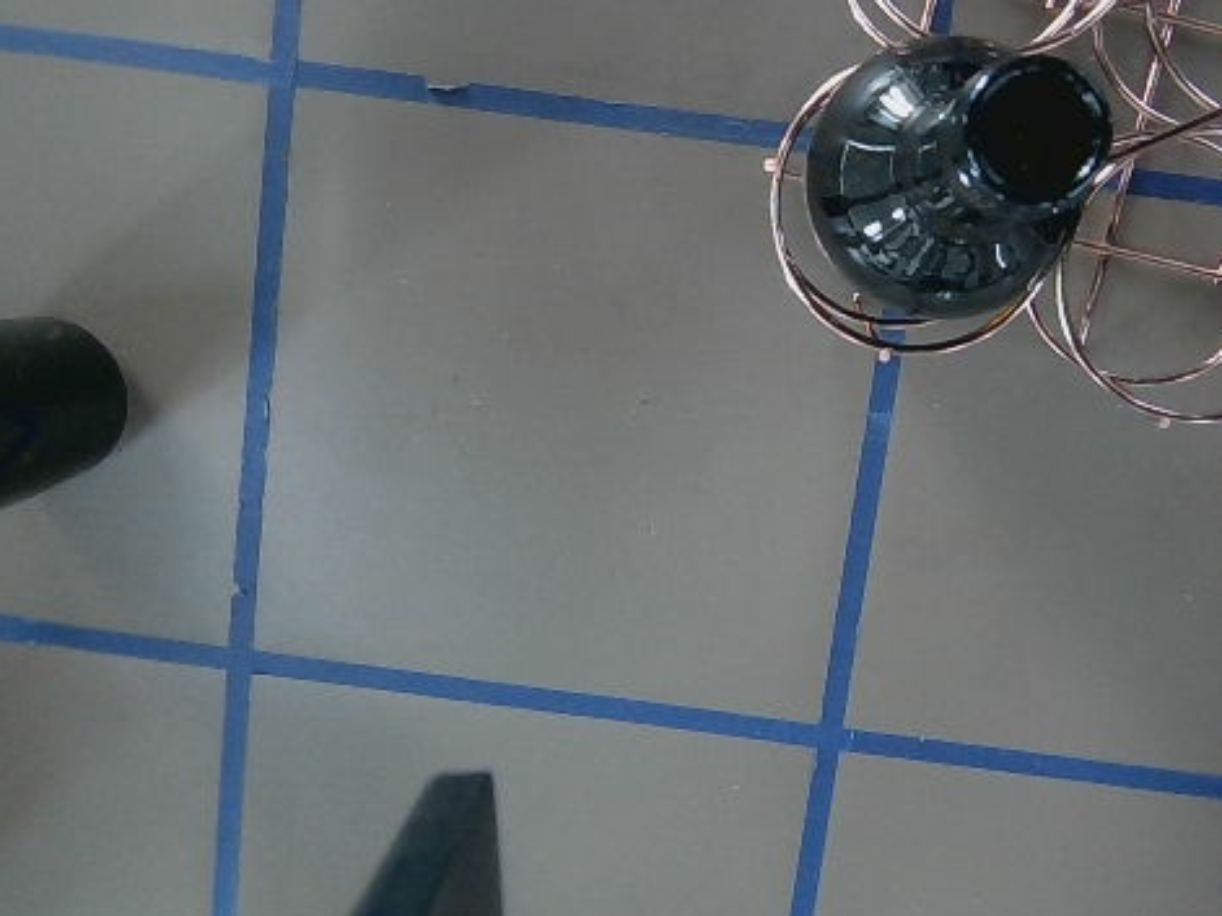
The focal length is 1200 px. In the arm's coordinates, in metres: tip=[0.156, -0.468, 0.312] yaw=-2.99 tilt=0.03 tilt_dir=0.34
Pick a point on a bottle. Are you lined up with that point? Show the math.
Bottle: pixel (958, 151)
Spot straight below the gripper: (820, 417)
Error right in the image ≈ 0.021 m
Error up in the image ≈ 0.087 m
Image right, in the arm's axes = (cos(yaw), sin(yaw)) = (cos(-2.99), sin(-2.99)) = (-0.989, -0.151)
Image up, in the arm's axes = (-sin(yaw), cos(yaw)) = (0.151, -0.989)
Move = error right * image right + error up * image up = 0.021 * (-0.989, -0.151) + 0.087 * (0.151, -0.989) = (-0.008, -0.089) m
Target = tip + move = (0.156, -0.468) + (-0.008, -0.089) = (0.148, -0.557) m
Distance to move = sqrt((-0.008)^2 + (-0.089)^2) = 0.089 m
Lined up (within 0.02 m)? 0.089 >= 0.02, so no
